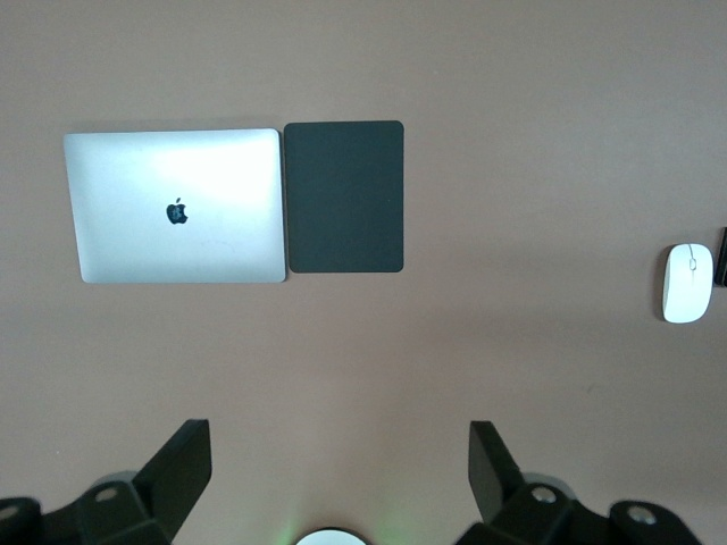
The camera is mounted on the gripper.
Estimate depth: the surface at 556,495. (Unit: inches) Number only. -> 4.1
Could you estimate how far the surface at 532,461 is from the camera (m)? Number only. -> 0.678
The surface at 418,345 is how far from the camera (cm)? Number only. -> 65.0
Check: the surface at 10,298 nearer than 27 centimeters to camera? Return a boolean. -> false
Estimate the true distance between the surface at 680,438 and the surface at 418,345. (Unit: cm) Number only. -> 42.7
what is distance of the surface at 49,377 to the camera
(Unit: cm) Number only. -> 67.9
